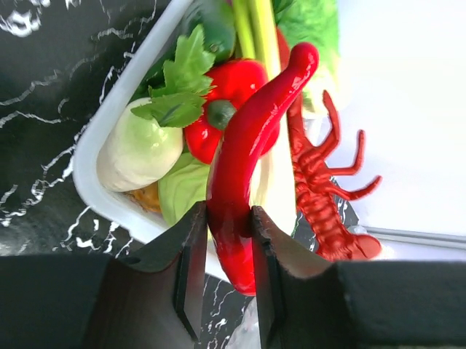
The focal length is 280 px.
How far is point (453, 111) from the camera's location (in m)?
0.44

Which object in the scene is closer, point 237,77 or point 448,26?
point 237,77

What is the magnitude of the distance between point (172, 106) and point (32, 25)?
7.25 inches

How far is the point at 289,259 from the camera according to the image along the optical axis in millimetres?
79

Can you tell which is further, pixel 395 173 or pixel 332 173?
pixel 395 173

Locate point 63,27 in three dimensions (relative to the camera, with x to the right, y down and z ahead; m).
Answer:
(-0.162, -0.142, 0.265)

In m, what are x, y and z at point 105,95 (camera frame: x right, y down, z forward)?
(-0.135, -0.085, 0.295)

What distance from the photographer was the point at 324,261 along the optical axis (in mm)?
78

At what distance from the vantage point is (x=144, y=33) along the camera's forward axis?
329 mm

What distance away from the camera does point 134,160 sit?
20.1 cm

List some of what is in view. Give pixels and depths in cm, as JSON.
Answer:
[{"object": "red chili", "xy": [255, 124], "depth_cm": 11.0}, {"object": "pepper", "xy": [243, 76], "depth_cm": 18.3}]

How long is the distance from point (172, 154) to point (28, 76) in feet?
0.51

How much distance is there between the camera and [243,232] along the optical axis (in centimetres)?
13.9

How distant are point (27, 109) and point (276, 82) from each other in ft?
0.79

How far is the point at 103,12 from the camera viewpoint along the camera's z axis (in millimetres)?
294

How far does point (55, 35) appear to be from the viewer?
0.854 ft

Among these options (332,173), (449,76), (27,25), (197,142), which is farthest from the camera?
(449,76)

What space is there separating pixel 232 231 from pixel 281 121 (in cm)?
16.1
